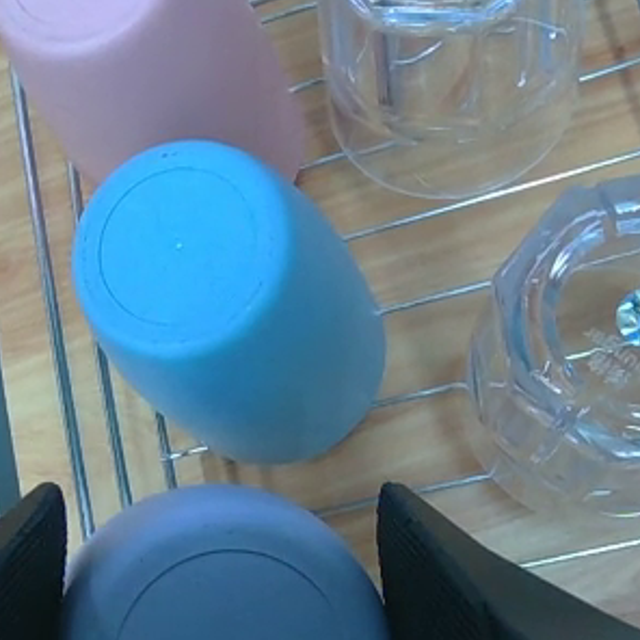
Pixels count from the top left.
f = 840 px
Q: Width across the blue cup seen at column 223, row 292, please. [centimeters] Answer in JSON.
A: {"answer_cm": 6.0}
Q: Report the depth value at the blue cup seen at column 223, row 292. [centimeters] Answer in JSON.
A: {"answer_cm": 17.9}
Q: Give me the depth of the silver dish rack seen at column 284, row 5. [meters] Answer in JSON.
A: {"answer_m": 0.336}
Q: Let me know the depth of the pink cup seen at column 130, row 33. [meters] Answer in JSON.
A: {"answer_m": 0.197}
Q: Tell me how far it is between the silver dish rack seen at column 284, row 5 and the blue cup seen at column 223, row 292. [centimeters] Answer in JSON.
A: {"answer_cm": 20.9}
